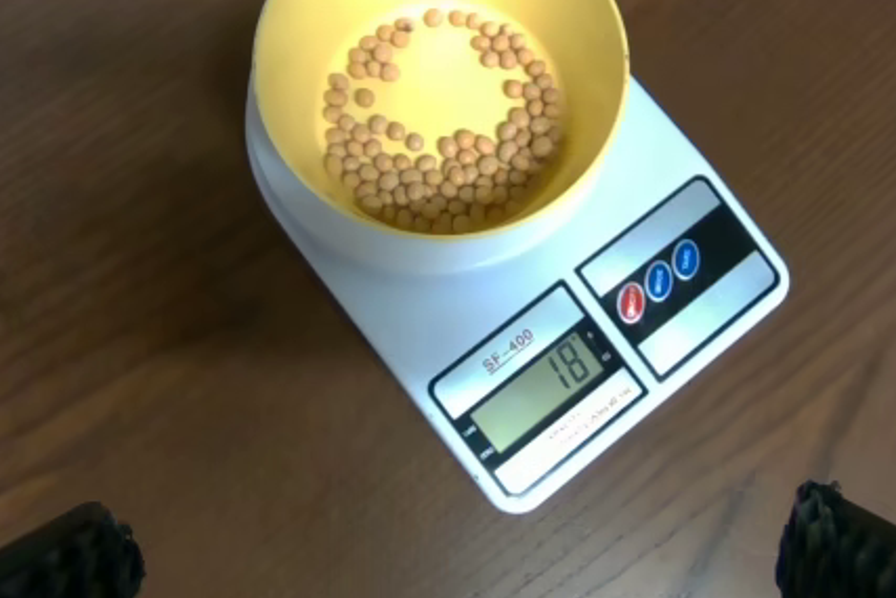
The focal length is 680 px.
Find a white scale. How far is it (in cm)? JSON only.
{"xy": [628, 299], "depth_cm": 26.9}
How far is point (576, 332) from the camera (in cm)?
26.5
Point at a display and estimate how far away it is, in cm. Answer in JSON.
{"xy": [559, 374], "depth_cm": 26.3}
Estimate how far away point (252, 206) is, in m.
0.292
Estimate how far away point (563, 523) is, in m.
0.270
